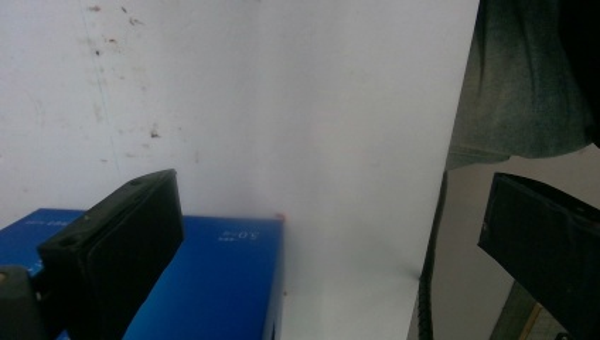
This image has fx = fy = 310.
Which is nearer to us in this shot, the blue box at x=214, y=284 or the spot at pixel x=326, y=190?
The blue box at x=214, y=284.
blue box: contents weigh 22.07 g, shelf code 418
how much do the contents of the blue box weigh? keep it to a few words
22.07 g
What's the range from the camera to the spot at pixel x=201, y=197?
292 mm.
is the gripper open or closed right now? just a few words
it's open
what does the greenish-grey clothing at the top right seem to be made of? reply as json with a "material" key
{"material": "fabric"}
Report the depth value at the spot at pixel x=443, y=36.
231 mm.
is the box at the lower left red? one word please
blue
